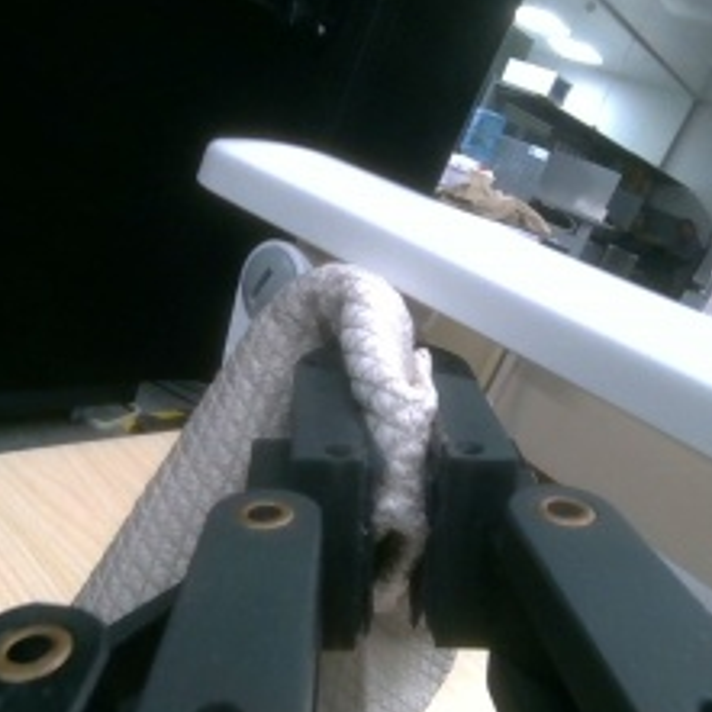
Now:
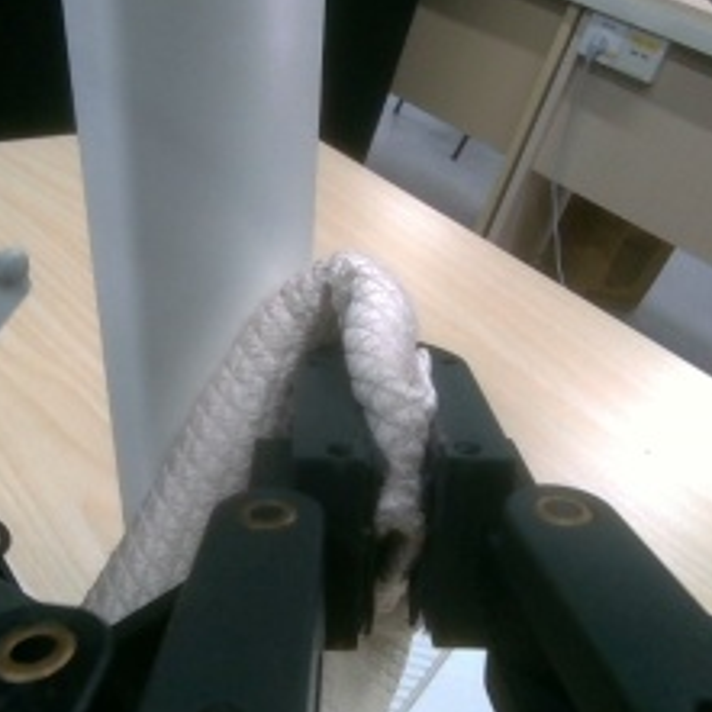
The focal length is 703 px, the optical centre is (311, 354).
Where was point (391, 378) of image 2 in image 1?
moved
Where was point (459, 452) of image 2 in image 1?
on the gripper
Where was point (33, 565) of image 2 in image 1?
out of view
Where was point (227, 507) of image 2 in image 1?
on the gripper
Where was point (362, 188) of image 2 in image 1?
hidden
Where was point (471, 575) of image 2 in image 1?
on the gripper
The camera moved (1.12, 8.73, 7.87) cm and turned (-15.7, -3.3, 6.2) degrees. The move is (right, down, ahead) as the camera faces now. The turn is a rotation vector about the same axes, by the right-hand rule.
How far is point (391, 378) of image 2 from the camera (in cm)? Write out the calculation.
Same point in image 1: it moved, so can't triangulate
Depth ~ 8.8 cm
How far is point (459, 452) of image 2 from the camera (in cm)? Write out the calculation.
Same point in image 1: it moves with the camera, so can't triangulate
Depth ~ 7.6 cm
